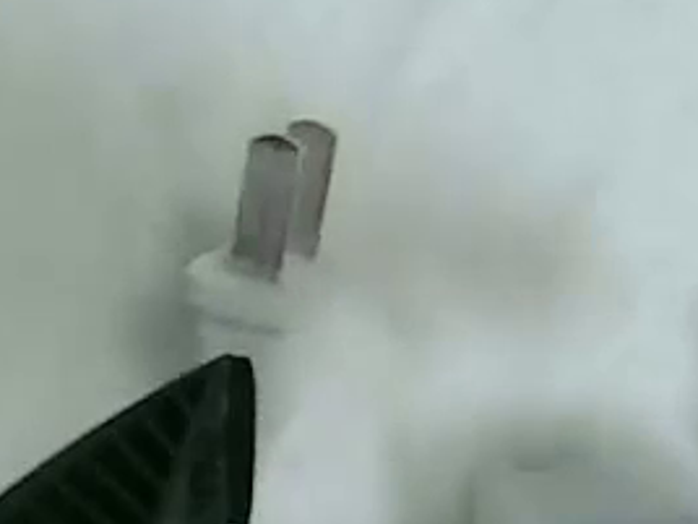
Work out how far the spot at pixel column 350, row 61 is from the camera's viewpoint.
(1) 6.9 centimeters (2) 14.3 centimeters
2

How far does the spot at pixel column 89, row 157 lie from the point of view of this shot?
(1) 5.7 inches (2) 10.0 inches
1

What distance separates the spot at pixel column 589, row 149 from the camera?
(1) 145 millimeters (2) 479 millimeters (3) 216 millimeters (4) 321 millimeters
1

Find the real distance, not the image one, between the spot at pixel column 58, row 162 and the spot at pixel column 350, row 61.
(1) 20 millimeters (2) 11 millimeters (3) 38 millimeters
3

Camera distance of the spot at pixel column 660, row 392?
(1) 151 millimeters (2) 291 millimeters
1

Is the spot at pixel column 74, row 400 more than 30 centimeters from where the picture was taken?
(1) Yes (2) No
2

